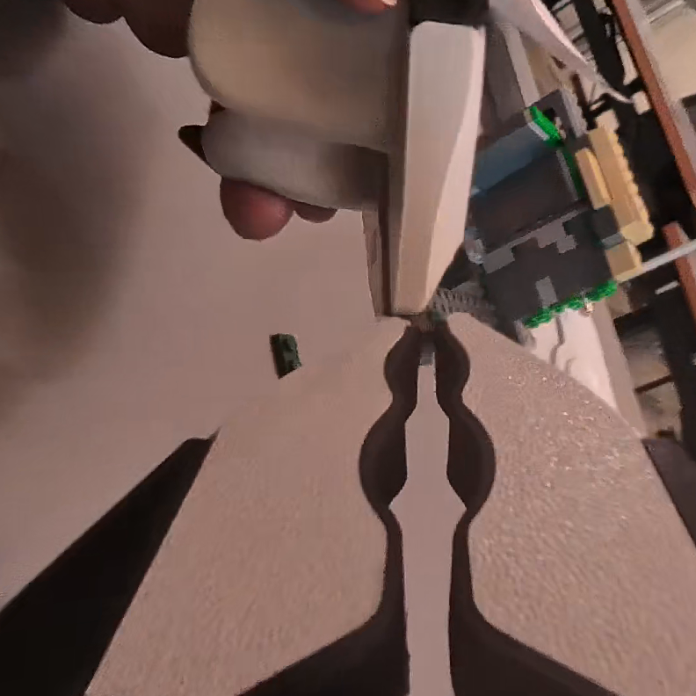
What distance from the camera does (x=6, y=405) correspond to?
0.536 feet

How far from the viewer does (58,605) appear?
0.08 metres

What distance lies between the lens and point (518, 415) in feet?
0.32

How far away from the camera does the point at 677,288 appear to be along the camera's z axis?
165.4cm

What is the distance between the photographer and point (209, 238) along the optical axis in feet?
0.78

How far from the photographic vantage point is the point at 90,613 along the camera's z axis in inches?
2.94

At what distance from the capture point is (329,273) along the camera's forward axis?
0.28m

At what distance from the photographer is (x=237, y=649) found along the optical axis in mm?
69

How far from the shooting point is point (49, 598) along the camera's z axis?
7.7cm
